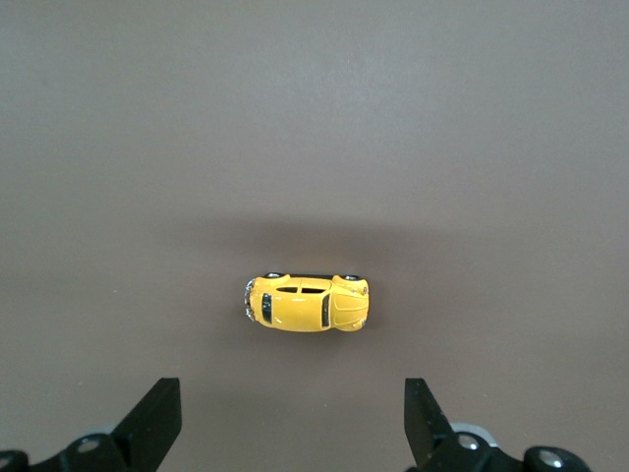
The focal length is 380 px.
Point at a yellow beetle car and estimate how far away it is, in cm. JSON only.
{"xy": [305, 302], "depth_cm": 31.5}
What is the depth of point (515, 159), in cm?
31.6
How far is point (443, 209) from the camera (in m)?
0.328
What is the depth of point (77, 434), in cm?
39.7
